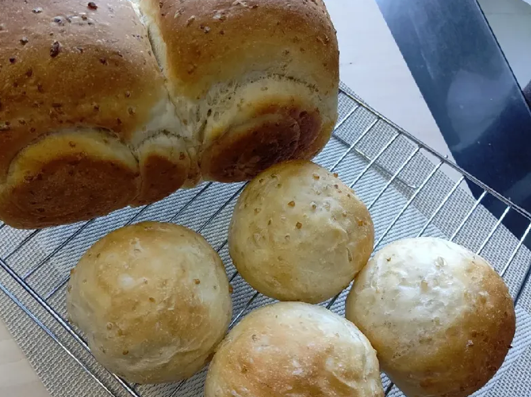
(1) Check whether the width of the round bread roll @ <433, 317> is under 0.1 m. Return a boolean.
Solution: True
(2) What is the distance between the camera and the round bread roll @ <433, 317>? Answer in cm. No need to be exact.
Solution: Depth: 37 cm.
